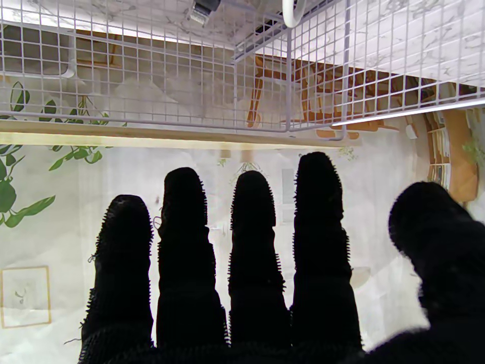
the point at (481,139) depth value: 103 centimetres
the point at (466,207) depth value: 98 centimetres
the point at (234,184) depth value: 70 centimetres
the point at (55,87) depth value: 63 centimetres
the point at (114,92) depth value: 66 centimetres
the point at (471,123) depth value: 102 centimetres
